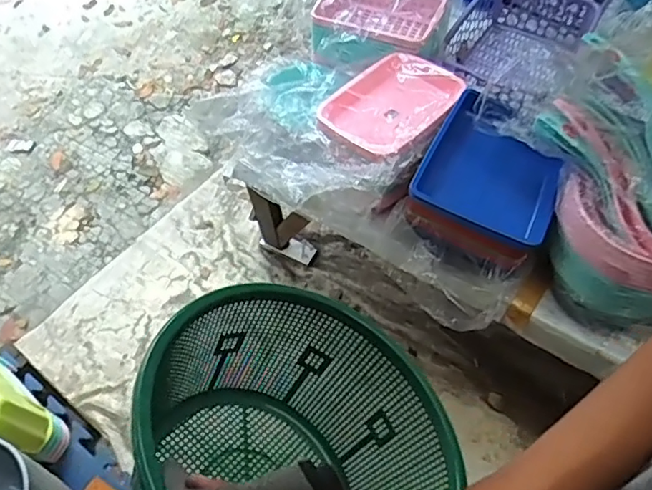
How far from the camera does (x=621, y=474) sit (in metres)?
0.368

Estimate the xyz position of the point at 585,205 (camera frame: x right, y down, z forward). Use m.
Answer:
(0.445, -0.068, 0.984)

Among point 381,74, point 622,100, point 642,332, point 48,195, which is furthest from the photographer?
point 48,195

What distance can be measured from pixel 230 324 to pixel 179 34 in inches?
83.93

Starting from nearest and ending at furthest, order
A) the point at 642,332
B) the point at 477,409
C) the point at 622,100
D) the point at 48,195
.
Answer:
1. the point at 622,100
2. the point at 642,332
3. the point at 477,409
4. the point at 48,195

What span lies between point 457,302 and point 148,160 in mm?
1233

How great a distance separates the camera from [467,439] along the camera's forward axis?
4.599 feet

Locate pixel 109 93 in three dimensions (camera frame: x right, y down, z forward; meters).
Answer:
(-0.816, -0.570, 2.131)

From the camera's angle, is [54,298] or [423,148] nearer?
[423,148]

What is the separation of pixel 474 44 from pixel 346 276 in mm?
740

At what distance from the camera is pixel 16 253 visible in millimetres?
1767

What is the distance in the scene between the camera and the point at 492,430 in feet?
4.636

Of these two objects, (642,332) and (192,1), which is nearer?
(642,332)

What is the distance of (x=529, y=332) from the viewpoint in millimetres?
1174

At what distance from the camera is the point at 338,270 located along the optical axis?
1.708 m

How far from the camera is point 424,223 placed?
1.193 meters

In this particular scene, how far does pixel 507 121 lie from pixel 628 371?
30.29 inches

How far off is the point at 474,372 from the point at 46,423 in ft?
3.368

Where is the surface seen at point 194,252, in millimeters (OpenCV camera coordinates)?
(-403, 23, 1742)

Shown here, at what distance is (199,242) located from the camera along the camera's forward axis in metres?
1.764

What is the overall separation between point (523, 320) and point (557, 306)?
7.1 cm

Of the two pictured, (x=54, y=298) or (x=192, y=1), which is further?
(x=192, y=1)

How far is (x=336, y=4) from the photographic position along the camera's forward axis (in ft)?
4.279
